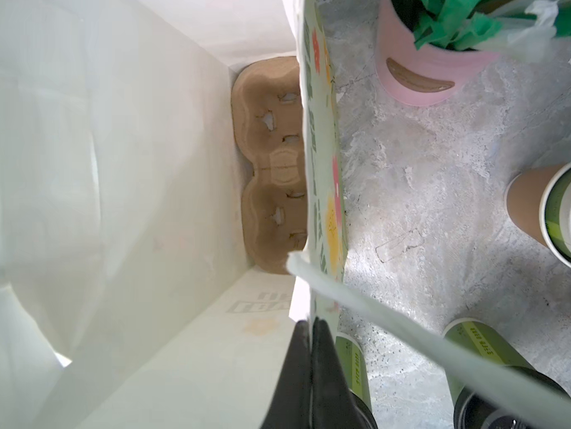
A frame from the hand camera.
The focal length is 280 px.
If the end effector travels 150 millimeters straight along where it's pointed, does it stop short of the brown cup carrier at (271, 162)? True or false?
true
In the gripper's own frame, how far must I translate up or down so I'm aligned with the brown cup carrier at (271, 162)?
down: 44 millimeters
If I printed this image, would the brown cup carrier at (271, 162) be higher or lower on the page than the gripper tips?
higher
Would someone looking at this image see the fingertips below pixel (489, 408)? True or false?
false
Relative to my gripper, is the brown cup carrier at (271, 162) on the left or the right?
left
